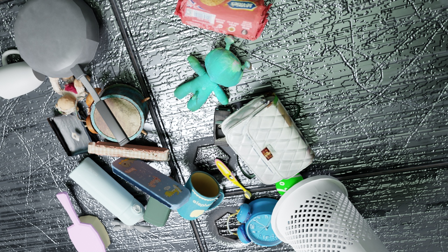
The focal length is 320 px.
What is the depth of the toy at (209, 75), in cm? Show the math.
Edges: (233, 38), (187, 108)
True size ~ 17.3 cm
Size in pixels = sqrt((233 - 187)**2 + (108 - 38)**2) = 84 px
Distance = focal length * true size / size in pixels = 320 * 17.3 / 84 = 65.9 cm
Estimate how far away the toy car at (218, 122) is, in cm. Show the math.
Edges: (224, 107), (219, 146)
True size ~ 8.8 cm
Size in pixels = sqrt((224 - 219)**2 + (146 - 107)**2) = 39 px
Distance = focal length * true size / size in pixels = 320 * 8.8 / 39 = 72.2 cm
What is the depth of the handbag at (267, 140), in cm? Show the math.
Edges: (244, 105), (292, 177)
True size ~ 18.3 cm
Size in pixels = sqrt((292 - 244)**2 + (177 - 105)**2) = 87 px
Distance = focal length * true size / size in pixels = 320 * 18.3 / 87 = 67.3 cm
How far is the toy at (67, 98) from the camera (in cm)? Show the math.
Edges: (68, 77), (68, 114)
True size ~ 8.3 cm
Size in pixels = 114 - 77 = 37 px
Distance = focal length * true size / size in pixels = 320 * 8.3 / 37 = 71.8 cm
